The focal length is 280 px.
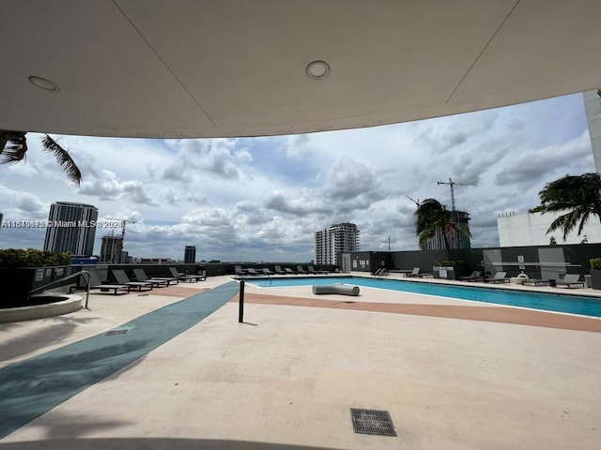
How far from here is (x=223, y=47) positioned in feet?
6.49

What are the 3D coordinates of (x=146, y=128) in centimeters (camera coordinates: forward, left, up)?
(301, 168, 104)

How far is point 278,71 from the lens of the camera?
7.23 feet

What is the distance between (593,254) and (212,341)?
21.5 meters

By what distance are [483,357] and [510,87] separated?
13.6 feet

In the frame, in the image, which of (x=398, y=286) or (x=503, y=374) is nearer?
(x=503, y=374)

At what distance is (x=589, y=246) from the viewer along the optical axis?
1644cm

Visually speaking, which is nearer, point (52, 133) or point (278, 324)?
point (52, 133)

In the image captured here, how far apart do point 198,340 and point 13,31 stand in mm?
4771

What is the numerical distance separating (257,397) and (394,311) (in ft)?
20.7

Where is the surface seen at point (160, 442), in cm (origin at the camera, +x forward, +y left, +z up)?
(234, 118, -183)

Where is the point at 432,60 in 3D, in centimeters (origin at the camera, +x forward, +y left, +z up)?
(208, -99, 123)

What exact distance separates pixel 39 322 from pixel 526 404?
9212 mm

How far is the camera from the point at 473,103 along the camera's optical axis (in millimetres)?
2604

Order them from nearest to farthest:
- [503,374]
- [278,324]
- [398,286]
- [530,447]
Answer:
[530,447]
[503,374]
[278,324]
[398,286]

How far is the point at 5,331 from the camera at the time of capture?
566cm

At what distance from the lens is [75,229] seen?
26672 millimetres

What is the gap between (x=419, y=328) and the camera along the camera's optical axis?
6.37 m

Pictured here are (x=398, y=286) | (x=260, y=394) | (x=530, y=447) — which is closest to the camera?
(x=530, y=447)

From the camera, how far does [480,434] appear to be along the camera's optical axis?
255 cm

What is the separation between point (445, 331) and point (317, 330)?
2.84m

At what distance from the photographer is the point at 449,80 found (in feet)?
7.46

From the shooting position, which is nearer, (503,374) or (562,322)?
(503,374)
